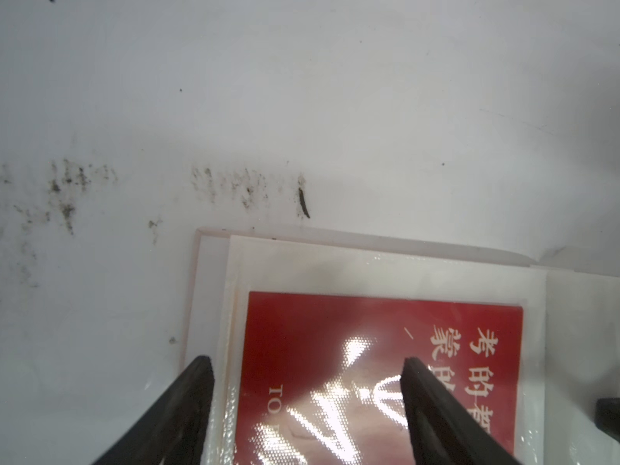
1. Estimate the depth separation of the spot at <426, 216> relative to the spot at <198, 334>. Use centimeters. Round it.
2cm
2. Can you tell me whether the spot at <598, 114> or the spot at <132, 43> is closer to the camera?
the spot at <132, 43>
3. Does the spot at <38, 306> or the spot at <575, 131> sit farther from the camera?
the spot at <575, 131>
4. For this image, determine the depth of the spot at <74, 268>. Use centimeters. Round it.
11cm
